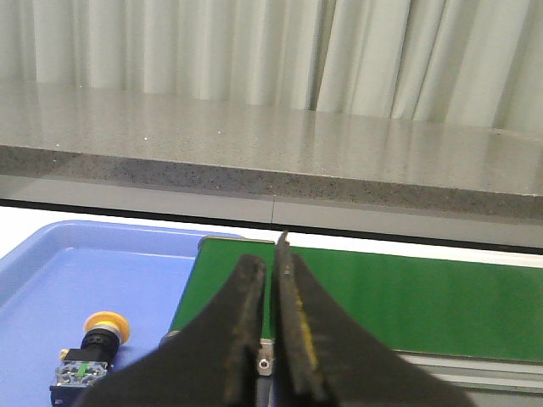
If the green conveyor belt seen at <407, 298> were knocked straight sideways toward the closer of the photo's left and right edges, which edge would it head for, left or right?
right
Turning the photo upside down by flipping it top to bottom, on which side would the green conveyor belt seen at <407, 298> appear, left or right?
right
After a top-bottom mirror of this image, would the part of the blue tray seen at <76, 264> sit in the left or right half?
left
